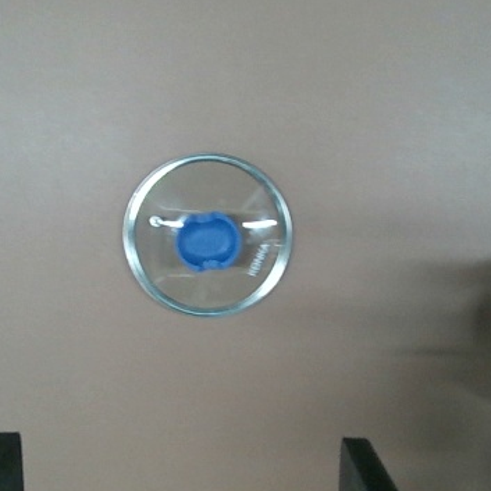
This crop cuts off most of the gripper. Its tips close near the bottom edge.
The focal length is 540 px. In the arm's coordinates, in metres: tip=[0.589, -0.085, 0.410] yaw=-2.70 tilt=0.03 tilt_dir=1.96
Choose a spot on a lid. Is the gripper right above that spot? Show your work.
Lid: at (206, 234)
Going straight down, the gripper lands at: (207, 277)
Offset right in the image ≈ 0.002 m
Offset up in the image ≈ 0.050 m
Image right, in the arm's axes = (cos(yaw), sin(yaw)) = (cos(-2.70), sin(-2.70)) = (-0.904, -0.427)
Image up, in the arm's axes = (-sin(yaw), cos(yaw)) = (0.427, -0.904)
Move = offset right * image right + offset up * image up = 0.002 * (-0.904, -0.427) + 0.050 * (0.427, -0.904) = (0.020, -0.046) m
Goal = tip + move = (0.589, -0.085) + (0.020, -0.046) = (0.609, -0.131) m
Length of the move = sqrt(0.020^2 + (-0.046)^2) = 0.050 m
Lined up (within 0.02 m)? 0.050 >= 0.02, so no
